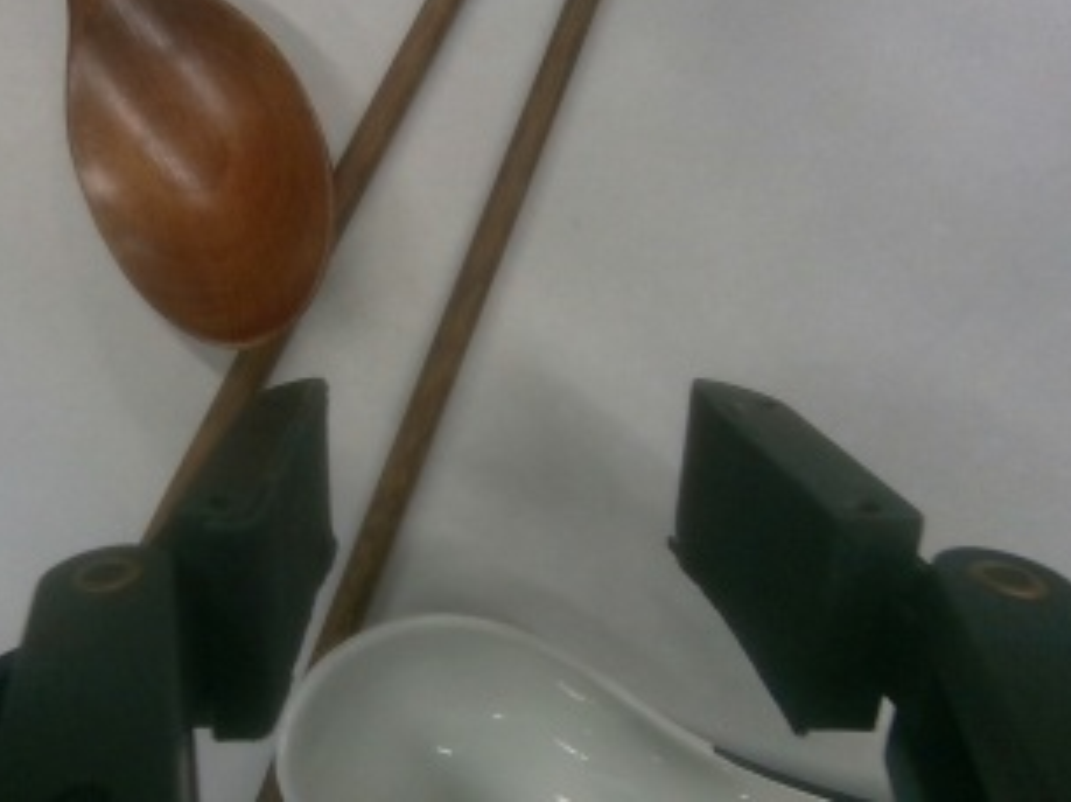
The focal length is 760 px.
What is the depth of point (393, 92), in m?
0.133
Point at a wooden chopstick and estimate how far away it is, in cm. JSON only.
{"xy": [250, 372], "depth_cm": 13.5}
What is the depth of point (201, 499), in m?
0.074
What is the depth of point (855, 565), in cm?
6.8
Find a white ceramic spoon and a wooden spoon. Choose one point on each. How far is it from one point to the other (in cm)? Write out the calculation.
White ceramic spoon: pixel (446, 712), depth: about 12.4 cm
Wooden spoon: pixel (194, 124), depth: about 11.6 cm
Gap in the image plane: about 10.1 cm
Depth gap = 12.4 - 11.6 = 0.8 cm
Distance = sqrt(gap in the image plane^2 + depth gap^2) = sqrt(10.1^2 + 0.8^2) = 10.1 cm
